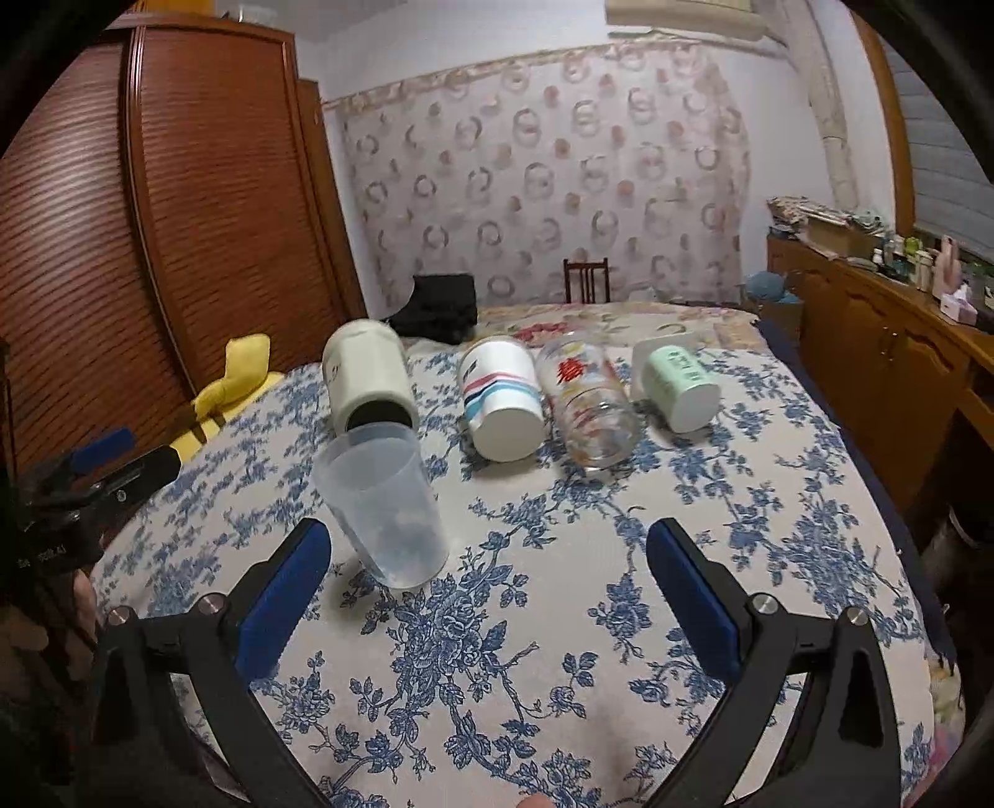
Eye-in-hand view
Were the wrist camera rolled upside down about its lens axis, would the cream tumbler at (370, 380) show up to the left or right of the mint green cup at (681, 383)?

right

If the wrist camera were rolled a half turn about its viewing axis before the shot, which side of the cream tumbler at (370, 380) would the mint green cup at (681, 383) appear on, left or right?

left

